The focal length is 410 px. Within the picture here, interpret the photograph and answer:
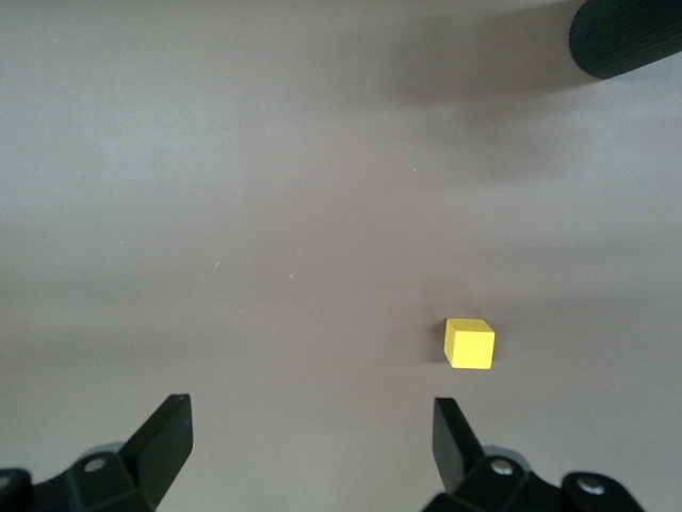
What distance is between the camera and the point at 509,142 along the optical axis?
505 mm

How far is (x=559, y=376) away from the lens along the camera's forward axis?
56.5 cm

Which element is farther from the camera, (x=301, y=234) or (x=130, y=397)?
(x=130, y=397)

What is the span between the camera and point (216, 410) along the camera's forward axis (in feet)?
1.95

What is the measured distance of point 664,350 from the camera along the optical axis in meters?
0.55

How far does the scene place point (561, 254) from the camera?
531mm

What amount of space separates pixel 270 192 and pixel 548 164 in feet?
1.15

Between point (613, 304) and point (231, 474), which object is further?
point (231, 474)

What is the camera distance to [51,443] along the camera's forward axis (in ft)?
2.01

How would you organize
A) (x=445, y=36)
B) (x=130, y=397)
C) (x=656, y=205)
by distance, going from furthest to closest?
(x=130, y=397)
(x=656, y=205)
(x=445, y=36)

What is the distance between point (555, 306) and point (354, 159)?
1.079 feet

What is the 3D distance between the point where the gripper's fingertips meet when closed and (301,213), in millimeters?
388

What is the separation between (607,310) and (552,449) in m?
0.22

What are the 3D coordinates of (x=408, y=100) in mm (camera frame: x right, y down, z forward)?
(79, -190, 499)

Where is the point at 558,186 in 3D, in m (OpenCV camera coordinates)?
(0.270, -0.090, 0.514)

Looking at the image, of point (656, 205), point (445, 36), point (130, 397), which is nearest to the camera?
point (445, 36)

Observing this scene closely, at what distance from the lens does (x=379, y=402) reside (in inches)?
22.91

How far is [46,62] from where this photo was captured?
1.653 ft

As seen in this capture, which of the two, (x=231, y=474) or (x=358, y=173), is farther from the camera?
(x=231, y=474)

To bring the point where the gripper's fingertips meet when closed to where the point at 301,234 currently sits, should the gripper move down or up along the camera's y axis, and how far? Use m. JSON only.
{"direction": "up", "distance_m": 0.090}

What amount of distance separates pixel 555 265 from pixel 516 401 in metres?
0.20

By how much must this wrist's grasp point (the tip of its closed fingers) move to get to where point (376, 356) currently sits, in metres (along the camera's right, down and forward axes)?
(0.056, 0.077, 0.404)

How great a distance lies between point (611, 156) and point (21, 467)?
37.00 inches

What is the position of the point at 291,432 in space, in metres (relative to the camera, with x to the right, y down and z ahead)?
(-0.076, 0.254, 0.596)

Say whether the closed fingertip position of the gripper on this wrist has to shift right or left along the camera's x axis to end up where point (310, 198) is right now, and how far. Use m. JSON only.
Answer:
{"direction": "left", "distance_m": 0.031}

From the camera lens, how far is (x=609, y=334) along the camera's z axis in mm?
550

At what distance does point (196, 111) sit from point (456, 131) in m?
0.32
